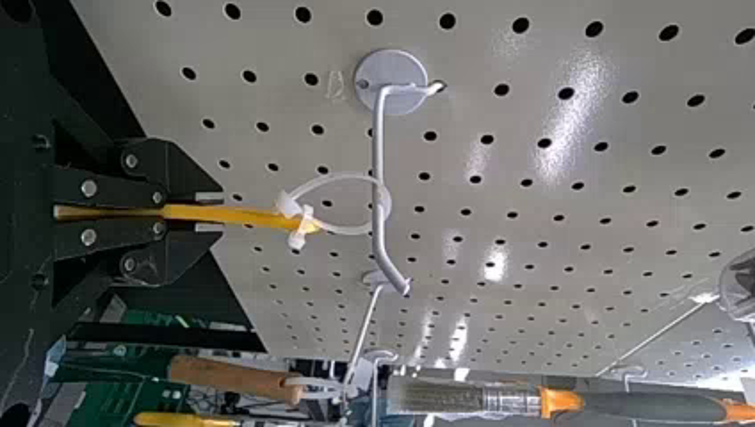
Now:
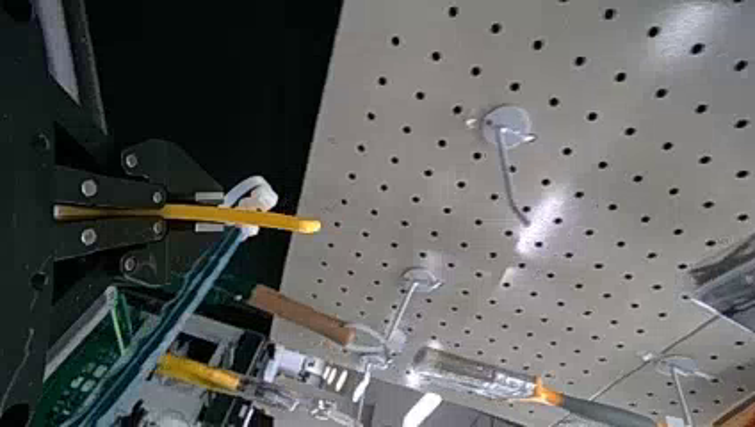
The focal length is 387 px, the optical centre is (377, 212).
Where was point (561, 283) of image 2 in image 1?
[559, 249]
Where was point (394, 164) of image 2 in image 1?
[275, 171]
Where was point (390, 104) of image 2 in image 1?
[221, 99]
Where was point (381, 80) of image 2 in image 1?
[188, 73]
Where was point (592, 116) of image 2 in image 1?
[518, 25]
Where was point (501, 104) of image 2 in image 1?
[368, 51]
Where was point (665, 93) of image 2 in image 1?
out of view
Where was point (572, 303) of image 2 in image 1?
[583, 266]
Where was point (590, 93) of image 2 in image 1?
out of view
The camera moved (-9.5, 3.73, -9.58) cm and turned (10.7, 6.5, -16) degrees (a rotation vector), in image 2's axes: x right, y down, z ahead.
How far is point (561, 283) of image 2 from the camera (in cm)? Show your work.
Match in image 1: (559, 249)
Lens distortion: small
Corrected for the turn = (559, 249) rotated by (-10.7, -6.5, 16) degrees = (488, 364)
Disparity in y = 364 - 283 = 81 px
Pixels from centre = 364 - 212 = 152 px
Depth = (focal length × move down - pixels from centre × move ahead) / disparity = (387 × 3.73 - 152 × (-9.58)) / 81 = (1443.51 - (-1456.16)) / 81 = 2899.67 / 81 = 35.8 cm
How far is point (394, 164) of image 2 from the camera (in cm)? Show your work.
Match in image 1: (275, 171)
Lens distortion: small
Corrected for the turn = (275, 171) rotated by (-10.7, -6.5, 16) degrees = (234, 209)
Disparity in x = 234 - 394 = -160 px
Pixels from centre = 234 - 377 = -143 px
Depth = (focal length × move right - pixels from centre × move ahead) / disparity = (387 × (-9.5) - (-143) × (-9.58)) / (-160) = (-3676.5 - 1369.94) / (-160) = -5046.44 / (-160) = 31.5 cm
